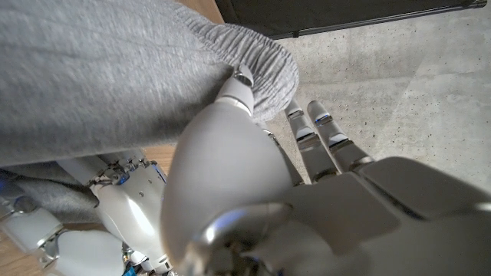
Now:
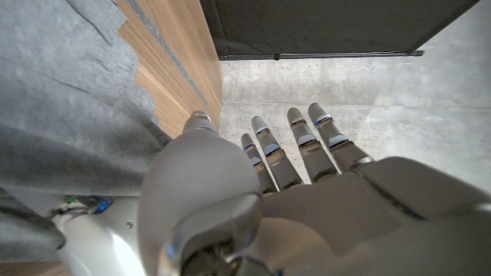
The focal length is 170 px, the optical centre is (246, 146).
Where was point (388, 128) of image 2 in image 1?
[433, 102]
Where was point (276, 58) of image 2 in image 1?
[295, 35]
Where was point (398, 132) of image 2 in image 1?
[446, 105]
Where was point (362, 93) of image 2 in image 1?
[400, 63]
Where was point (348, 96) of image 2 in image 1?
[382, 68]
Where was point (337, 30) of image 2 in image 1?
out of view
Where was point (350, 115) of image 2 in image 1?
[383, 90]
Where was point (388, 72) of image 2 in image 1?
[436, 33]
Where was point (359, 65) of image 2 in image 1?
[397, 29]
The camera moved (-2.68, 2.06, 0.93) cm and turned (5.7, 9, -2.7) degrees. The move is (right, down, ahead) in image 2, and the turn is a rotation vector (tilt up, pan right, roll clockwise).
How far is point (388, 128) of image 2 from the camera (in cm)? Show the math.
Same point in image 1: (433, 102)
Lens distortion: small
Corrected for the turn = (433, 102) rotated by (-5.7, -9, 2.7) degrees = (381, 131)
Parallax in x = 381 - 388 = -7 px, too small to triangulate
Depth ≈ 75.6 cm
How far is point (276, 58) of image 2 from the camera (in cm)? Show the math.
Same point in image 1: (295, 35)
Lens distortion: small, but non-square pixels can throw off triangulation
Depth ≈ 75.5 cm
